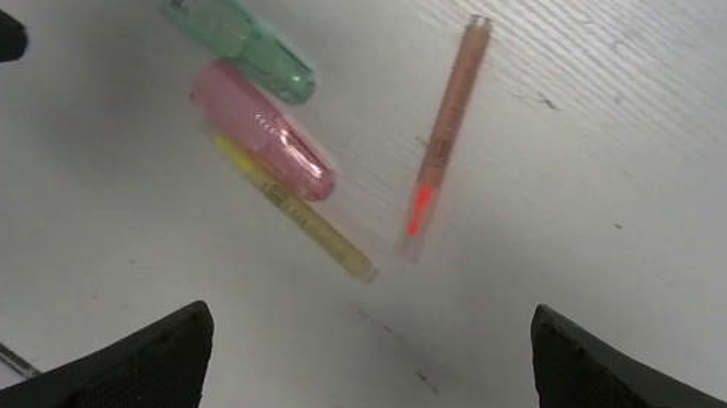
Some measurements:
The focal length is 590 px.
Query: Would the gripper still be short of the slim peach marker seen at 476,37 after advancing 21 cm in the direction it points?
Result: Nope.
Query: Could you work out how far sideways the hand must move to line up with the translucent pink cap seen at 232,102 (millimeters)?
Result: Left by 77 mm.
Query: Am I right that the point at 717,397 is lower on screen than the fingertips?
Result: Yep.
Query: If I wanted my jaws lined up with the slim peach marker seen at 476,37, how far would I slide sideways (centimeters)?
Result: Right by 4.2 cm.
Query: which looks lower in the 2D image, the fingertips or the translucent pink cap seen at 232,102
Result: The fingertips.
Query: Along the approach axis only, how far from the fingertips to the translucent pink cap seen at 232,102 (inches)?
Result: 6.4 in.
